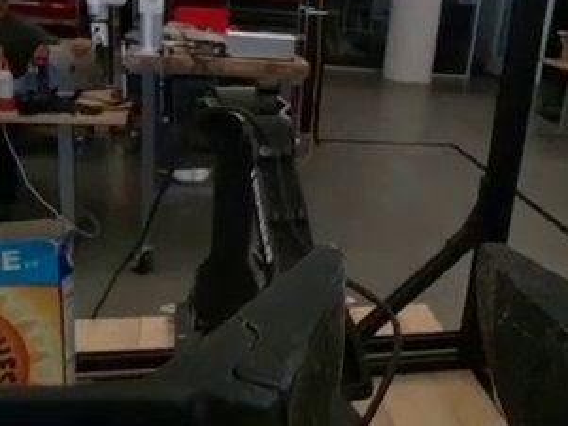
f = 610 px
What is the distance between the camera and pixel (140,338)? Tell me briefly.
0.940 metres, roughly.
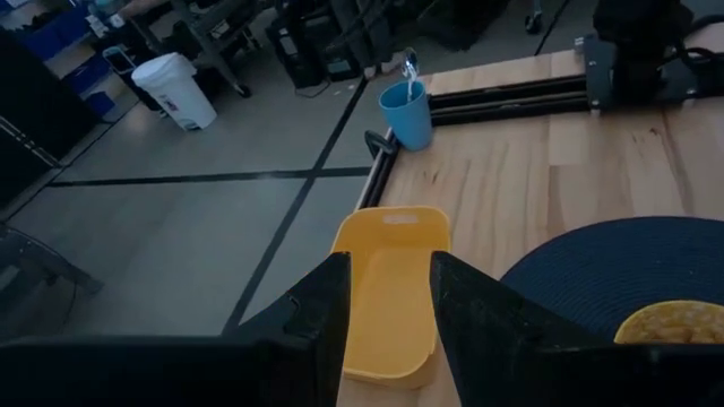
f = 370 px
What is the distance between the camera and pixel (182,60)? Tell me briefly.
3.023 metres, roughly.
